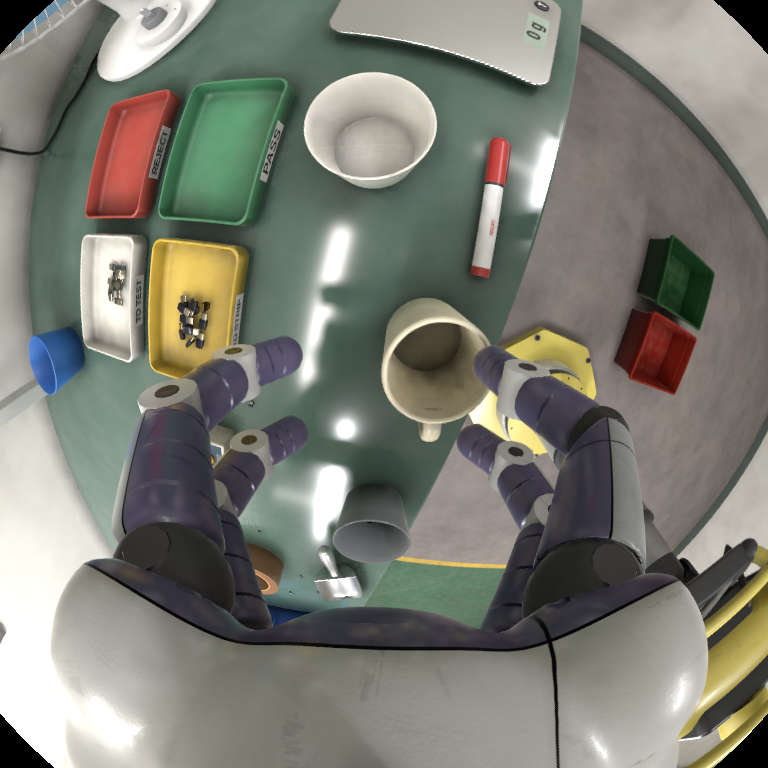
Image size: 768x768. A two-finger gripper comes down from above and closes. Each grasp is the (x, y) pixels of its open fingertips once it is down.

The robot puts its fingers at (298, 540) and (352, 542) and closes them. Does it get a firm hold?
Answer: No

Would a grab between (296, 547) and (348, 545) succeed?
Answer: No

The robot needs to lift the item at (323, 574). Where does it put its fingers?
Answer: [[313, 572], [360, 574]]

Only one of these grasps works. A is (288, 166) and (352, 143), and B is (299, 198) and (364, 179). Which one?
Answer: A

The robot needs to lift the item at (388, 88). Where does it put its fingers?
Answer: [[363, 70], [367, 121]]

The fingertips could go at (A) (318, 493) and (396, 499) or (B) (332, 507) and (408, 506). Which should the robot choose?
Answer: B

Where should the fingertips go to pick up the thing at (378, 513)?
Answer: [[333, 505], [409, 506]]

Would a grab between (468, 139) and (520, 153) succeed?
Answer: No

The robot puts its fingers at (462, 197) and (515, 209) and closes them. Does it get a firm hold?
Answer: Yes

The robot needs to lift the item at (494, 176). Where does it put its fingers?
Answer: [[468, 200], [507, 211]]

